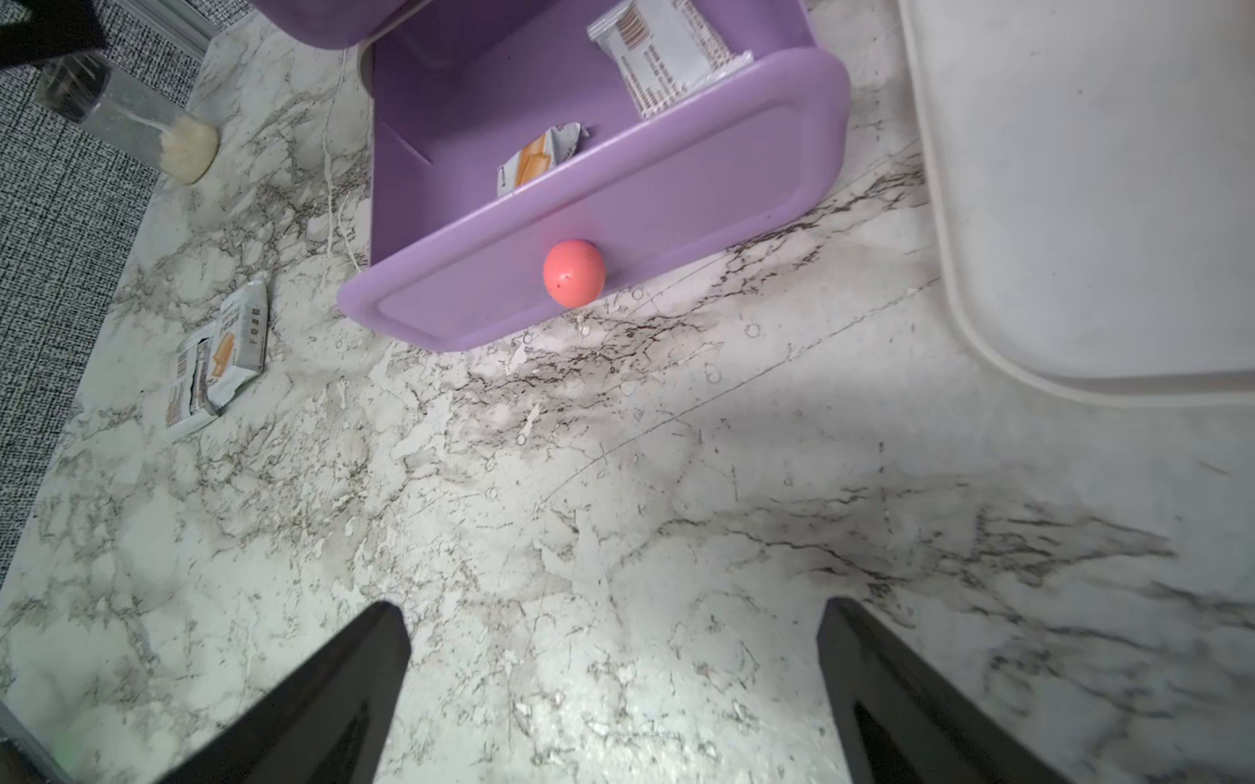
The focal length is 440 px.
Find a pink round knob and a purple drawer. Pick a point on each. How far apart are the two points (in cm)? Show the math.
Pink round knob: at (572, 262), depth ≈ 16.1 cm
Purple drawer: at (673, 186), depth ≈ 14.5 cm
Offset across the image ≈ 4.0 cm
Depth offset = 16.1 - 14.5 = 1.6 cm
Total distance = sqrt(offset across the image^2 + depth offset^2) = sqrt(4.0^2 + 1.6^2) = 4.3 cm
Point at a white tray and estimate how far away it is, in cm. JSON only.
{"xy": [1087, 107], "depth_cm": 14.1}
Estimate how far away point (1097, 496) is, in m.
0.120
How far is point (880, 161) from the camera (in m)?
0.170
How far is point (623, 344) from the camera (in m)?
0.200
